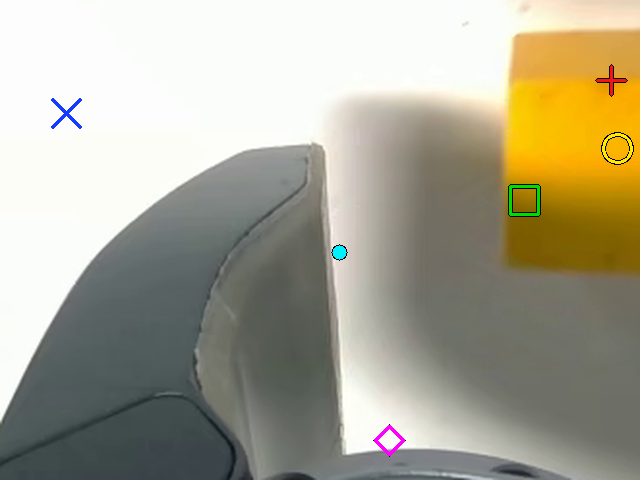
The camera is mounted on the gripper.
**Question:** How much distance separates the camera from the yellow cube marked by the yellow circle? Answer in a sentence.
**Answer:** In this image, the depth of the yellow cube marked by the yellow circle is roughly 0.139 metres.

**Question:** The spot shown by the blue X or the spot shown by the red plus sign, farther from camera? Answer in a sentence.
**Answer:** Checking the spot shown by the blue X against the spot shown by the red plus sign, the farther from the camera turns out to be the spot shown by the blue X.

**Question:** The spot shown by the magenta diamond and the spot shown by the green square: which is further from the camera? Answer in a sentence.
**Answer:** Looking at the spot shown by the magenta diamond and the spot shown by the green square, the one further back is the spot shown by the magenta diamond.

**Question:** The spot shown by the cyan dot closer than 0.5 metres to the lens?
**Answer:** Yes.

